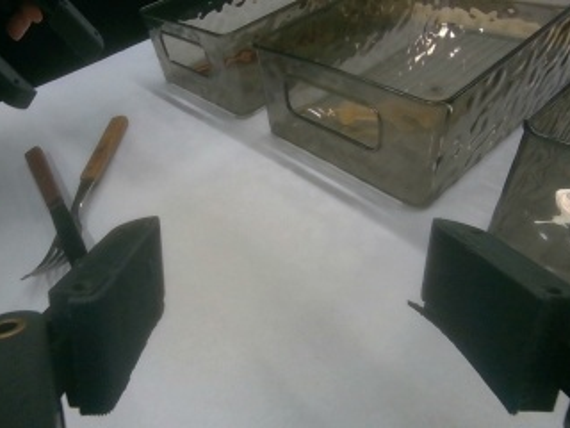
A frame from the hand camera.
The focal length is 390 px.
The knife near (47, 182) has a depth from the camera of 30.8 cm.
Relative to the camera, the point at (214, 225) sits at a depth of 26.1 cm.
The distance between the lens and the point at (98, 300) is 6.3 cm.
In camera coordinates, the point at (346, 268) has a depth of 22.5 cm.
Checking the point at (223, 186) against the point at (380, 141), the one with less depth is the point at (380, 141).
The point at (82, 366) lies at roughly 6.5 cm from the camera.
